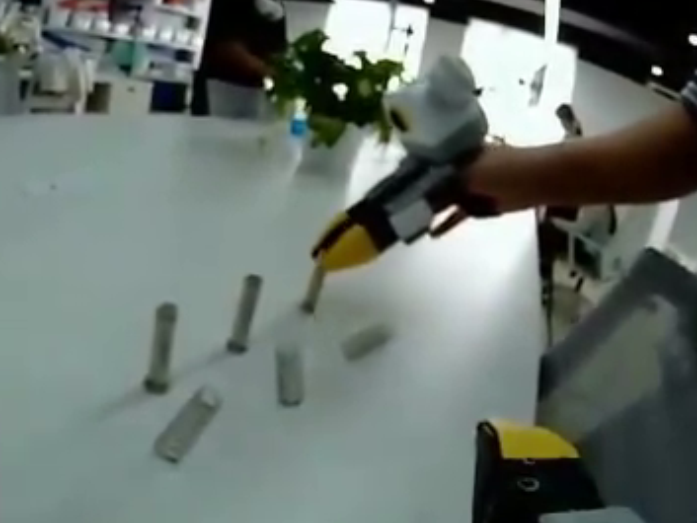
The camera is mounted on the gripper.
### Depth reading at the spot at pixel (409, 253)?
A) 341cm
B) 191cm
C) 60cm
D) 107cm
C

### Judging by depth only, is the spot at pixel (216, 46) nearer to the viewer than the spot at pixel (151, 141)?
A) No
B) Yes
A

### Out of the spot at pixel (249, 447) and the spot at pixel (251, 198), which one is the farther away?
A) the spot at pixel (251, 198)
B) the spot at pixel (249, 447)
A

